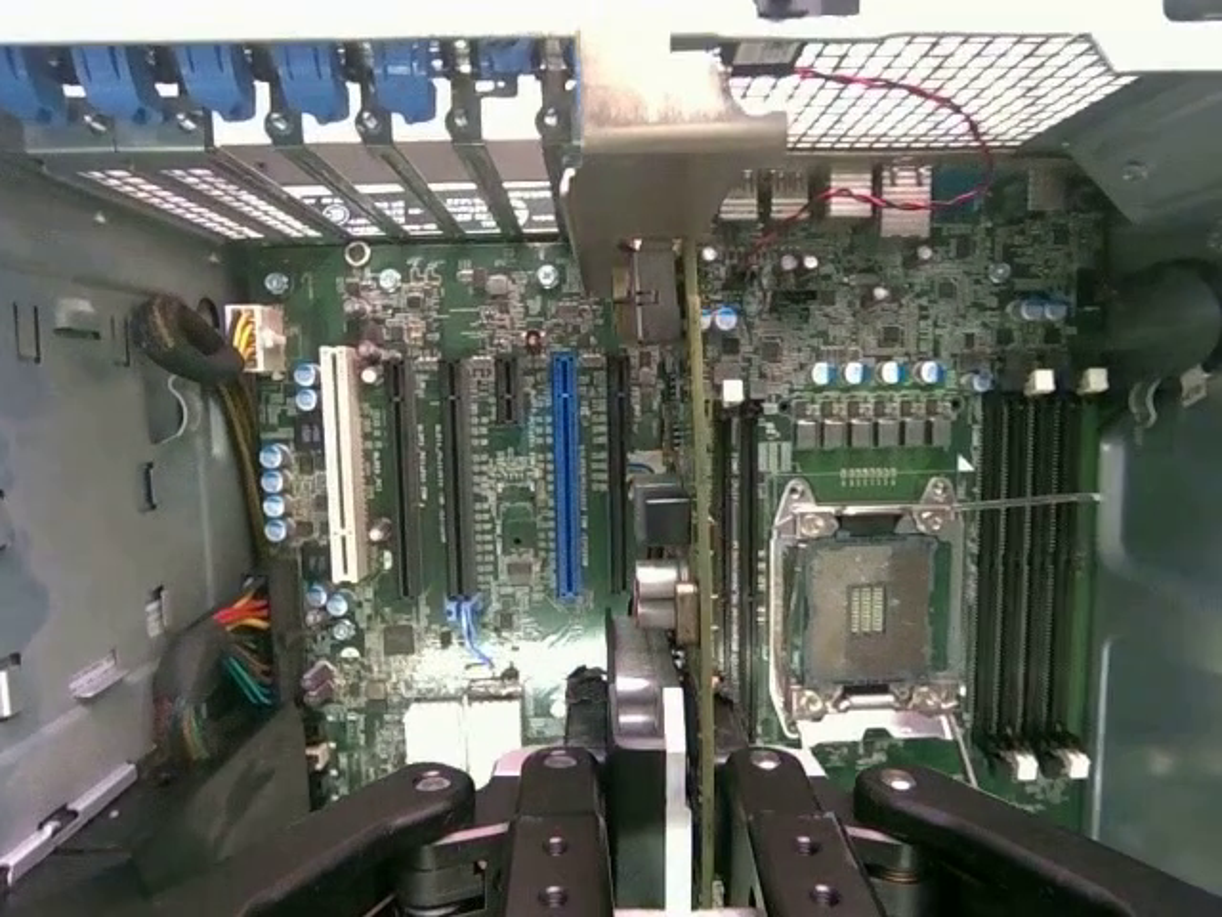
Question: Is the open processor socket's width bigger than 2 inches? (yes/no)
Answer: Yes

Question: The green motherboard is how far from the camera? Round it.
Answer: 11 inches

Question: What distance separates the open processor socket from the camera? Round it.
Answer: 12 inches

